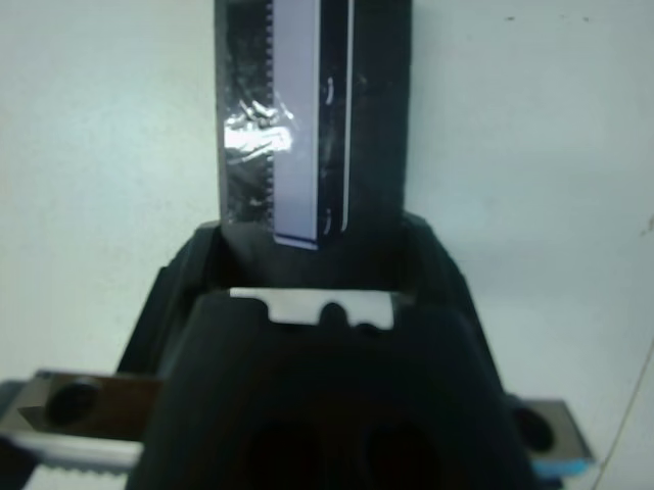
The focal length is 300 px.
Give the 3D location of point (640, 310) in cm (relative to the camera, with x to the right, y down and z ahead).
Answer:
(16.4, 3.2, 14.5)

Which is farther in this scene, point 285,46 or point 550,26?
point 550,26

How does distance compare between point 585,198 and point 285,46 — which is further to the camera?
point 585,198

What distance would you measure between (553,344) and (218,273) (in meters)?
0.159

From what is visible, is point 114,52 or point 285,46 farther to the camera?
point 114,52

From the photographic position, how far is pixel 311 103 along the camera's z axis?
0.307 ft

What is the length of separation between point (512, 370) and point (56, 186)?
22.2 cm

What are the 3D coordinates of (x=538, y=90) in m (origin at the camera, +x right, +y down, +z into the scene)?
(0.097, -0.068, 0.128)

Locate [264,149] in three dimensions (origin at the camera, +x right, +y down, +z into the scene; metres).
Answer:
(-0.015, -0.031, 0.096)

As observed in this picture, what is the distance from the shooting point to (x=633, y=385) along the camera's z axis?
150 millimetres

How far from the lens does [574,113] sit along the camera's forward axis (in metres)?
0.130

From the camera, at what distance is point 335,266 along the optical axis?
0.098m

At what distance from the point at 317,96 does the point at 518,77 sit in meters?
0.096

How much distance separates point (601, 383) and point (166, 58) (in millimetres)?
255

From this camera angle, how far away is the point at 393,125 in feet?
0.314

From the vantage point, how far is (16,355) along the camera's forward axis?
0.133 meters

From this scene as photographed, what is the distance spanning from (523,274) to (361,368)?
128 mm

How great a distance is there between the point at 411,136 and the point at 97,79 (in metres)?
0.131

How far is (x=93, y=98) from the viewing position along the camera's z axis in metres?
0.121

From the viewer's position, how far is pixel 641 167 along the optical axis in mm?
135

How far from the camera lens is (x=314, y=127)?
0.094 m
